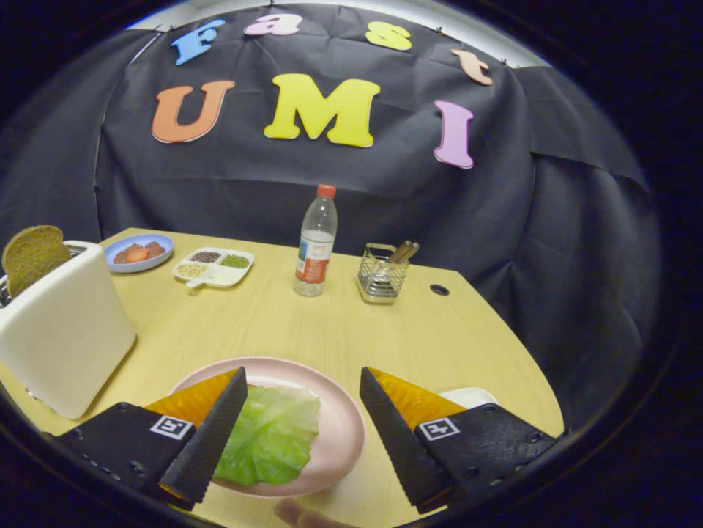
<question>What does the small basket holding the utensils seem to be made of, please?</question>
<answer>It seems to be made of metal wire.</answer>
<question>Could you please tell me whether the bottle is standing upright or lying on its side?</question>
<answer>The bottle is standing upright.</answer>
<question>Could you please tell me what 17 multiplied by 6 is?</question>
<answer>17 multiplied by 6 is 102.</answer>
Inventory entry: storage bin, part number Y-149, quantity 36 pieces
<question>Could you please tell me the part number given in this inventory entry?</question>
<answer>The part number in the entry is Y-149.</answer>
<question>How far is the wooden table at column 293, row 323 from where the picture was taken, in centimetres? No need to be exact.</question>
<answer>roughly 36 cm</answer>
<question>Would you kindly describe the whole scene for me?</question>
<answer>A light wood-toned table holds a toaster, a bottle, a utensil basket and several dishes of food, including a plate with a green leaf. Behind it hangs a dark cloth with colourful letters spelling "Fast UMI". Two black and orange gripper fingers reach in from the bottom of the view.</answer>
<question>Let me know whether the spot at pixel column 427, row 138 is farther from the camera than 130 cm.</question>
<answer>no</answer>
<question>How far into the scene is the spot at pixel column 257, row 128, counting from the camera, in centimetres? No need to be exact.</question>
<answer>roughly 60 cm</answer>
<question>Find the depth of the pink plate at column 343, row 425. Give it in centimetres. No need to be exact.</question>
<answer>roughly 19 cm</answer>
